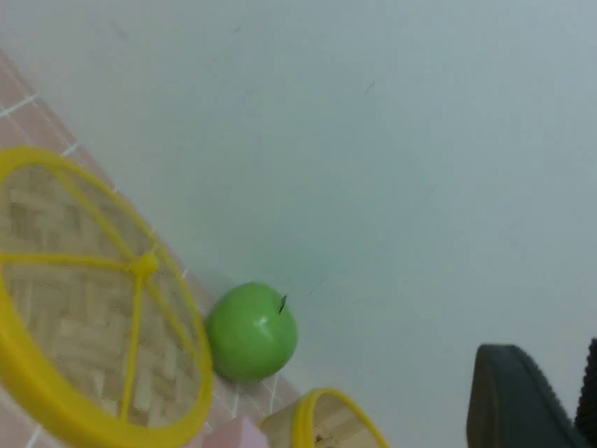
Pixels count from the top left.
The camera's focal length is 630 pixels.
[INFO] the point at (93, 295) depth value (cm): 38
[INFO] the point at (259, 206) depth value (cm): 58
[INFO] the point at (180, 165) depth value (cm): 56
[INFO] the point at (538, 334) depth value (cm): 64
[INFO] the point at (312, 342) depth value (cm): 64
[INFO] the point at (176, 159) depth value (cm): 56
